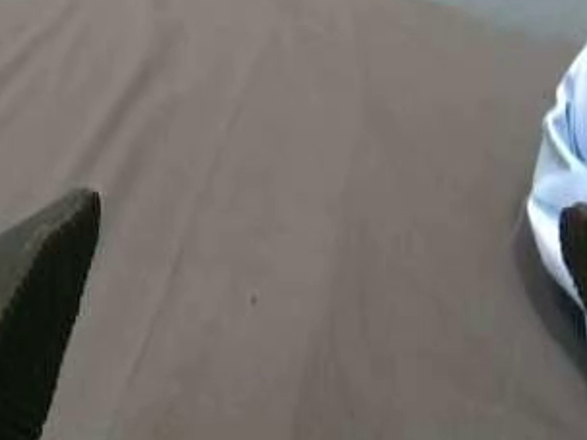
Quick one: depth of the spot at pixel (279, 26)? About 47.4 cm.
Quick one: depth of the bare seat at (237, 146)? About 36.5 cm.
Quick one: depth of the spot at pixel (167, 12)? About 45.5 cm.
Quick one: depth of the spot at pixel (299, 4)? About 50.6 cm.
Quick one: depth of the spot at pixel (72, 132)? About 34.3 cm.
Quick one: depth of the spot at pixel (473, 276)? About 33.3 cm.
